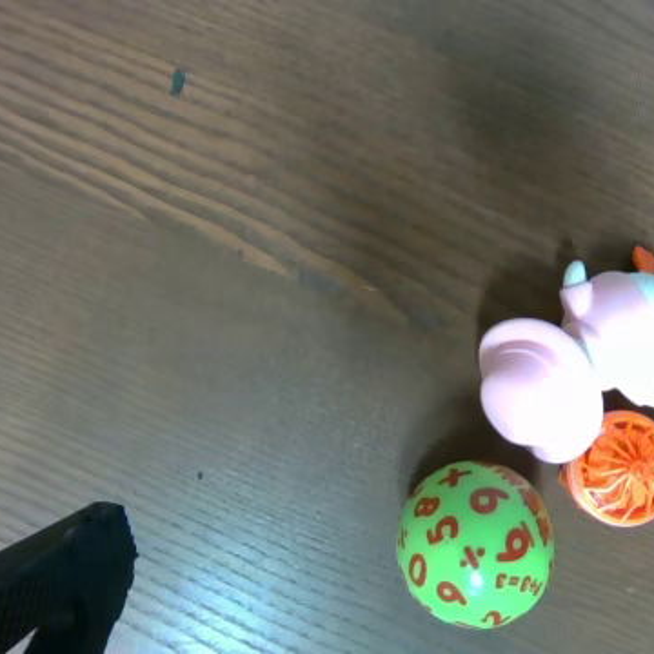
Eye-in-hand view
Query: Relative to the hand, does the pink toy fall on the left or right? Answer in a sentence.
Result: Relative to the end effector, the pink toy falls on the right.
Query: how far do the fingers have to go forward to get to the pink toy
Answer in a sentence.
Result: The pink toy lies ahead of the gripper tips, along the gripper axis, by 15.8 centimetres.
